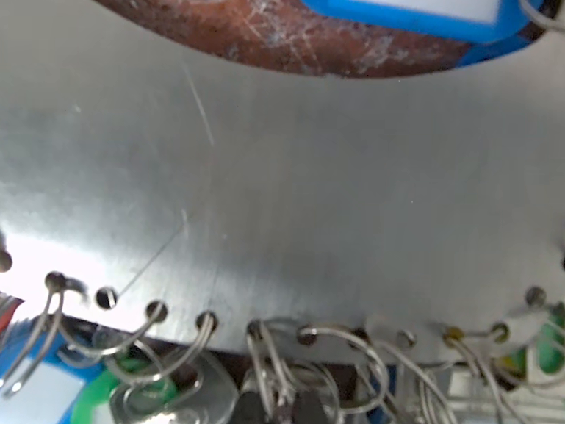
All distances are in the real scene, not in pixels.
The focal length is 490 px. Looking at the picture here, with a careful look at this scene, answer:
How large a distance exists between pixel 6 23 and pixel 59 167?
26 mm

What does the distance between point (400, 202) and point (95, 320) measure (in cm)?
6.2

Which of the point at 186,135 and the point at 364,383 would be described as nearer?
the point at 186,135

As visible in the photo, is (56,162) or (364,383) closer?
(56,162)

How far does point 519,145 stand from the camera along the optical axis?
0.320 ft

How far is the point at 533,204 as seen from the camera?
100 millimetres

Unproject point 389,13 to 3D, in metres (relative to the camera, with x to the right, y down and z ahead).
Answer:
(0.021, -0.036, 0.092)

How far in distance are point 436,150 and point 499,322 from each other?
36 mm

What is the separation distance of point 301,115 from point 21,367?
2.85 inches

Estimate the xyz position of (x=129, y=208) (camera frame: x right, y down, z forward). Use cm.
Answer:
(-2.8, -0.1, 9.2)

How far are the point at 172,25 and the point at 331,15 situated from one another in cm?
3.2

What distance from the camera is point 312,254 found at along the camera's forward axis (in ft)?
0.321

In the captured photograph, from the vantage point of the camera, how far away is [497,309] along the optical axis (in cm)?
10.4

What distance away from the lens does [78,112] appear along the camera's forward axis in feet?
0.289

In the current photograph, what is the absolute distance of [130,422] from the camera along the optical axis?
0.364 feet

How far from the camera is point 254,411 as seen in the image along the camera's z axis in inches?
3.59

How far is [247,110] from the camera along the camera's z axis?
91 millimetres

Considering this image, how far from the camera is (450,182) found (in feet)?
0.320

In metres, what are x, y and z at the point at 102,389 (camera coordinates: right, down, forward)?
(-0.037, 0.033, 0.108)

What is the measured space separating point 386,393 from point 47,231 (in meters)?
0.072
